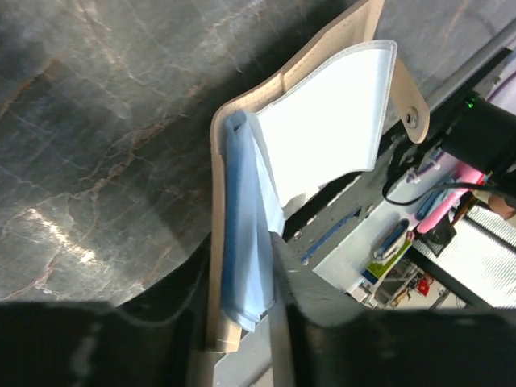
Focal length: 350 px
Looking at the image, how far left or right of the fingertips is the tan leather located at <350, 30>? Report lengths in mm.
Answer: Approximately 44 mm right.
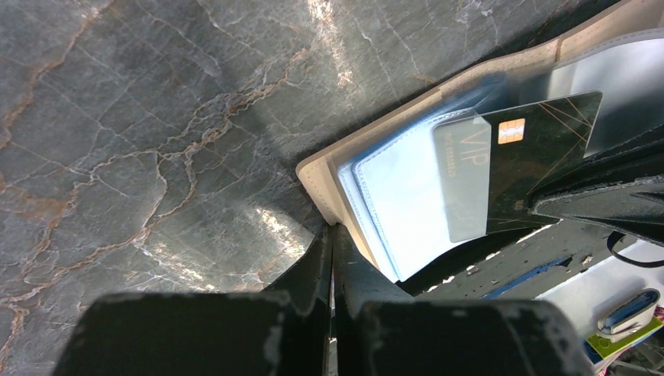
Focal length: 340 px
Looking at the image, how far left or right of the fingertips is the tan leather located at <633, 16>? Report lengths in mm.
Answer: Approximately 111 mm right.
